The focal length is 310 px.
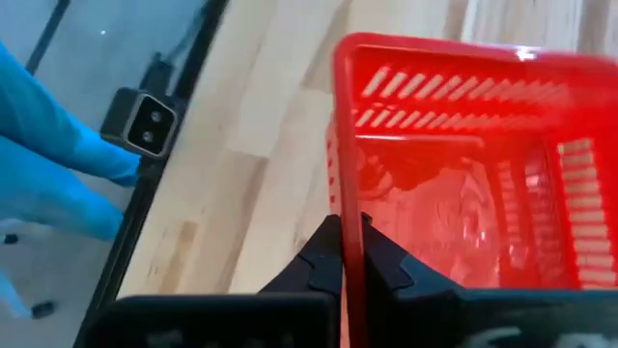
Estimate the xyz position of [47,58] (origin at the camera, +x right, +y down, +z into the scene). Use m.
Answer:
(-1.208, -0.531, 1.411)

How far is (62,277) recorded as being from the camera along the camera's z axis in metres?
1.152

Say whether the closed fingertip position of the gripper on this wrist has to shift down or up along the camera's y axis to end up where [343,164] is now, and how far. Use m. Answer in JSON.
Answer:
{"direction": "up", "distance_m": 0.022}

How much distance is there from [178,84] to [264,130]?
0.096 meters

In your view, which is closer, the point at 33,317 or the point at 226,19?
the point at 226,19

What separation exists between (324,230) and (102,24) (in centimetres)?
176.6

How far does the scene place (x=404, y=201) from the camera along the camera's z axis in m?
0.171

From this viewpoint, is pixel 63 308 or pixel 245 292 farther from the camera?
pixel 63 308

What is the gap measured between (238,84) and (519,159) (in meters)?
0.229

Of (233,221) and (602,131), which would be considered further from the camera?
(233,221)

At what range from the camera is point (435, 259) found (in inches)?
6.66

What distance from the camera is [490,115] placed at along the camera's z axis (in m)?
0.160

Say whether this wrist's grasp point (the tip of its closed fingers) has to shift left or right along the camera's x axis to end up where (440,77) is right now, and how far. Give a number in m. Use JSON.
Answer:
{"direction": "right", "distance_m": 0.041}

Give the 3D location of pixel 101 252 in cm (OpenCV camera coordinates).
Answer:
(-78.6, 28.6, 115.3)

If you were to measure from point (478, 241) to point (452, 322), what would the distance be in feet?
0.509

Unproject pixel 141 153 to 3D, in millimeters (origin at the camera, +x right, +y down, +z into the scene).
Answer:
(-140, -18, 254)

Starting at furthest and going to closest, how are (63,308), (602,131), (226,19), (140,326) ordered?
(63,308) → (226,19) → (602,131) → (140,326)

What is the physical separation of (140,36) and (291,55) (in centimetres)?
138.2

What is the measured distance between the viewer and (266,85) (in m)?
0.284

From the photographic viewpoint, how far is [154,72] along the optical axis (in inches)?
10.32

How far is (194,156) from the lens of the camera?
0.913 ft

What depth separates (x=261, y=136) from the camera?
272 millimetres

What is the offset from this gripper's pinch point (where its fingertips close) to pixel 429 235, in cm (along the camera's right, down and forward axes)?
(5.2, 1.4, 6.2)

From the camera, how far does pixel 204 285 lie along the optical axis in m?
0.250

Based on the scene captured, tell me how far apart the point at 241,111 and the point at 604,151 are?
253 millimetres

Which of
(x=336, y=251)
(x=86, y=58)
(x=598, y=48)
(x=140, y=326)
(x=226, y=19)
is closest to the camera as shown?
(x=140, y=326)

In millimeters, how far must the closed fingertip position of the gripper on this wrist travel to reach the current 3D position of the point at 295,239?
144
